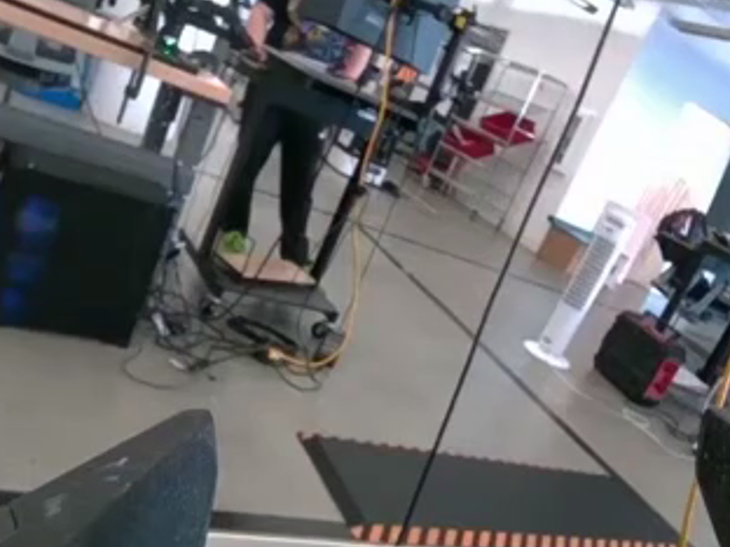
Would you say the surface at (611,141) sits under 3 m away from the camera? Write 1 for yes and 0 for no.
0

how far between the person at (298,85) and the surface at (408,454)
No need to be exact.
1.4 m

Estimate the camera's range to the person at (298,85). No need to be exact.
2.8 m

Need depth of the surface at (656,461) from the camera. No need to be exact.
3.2 m

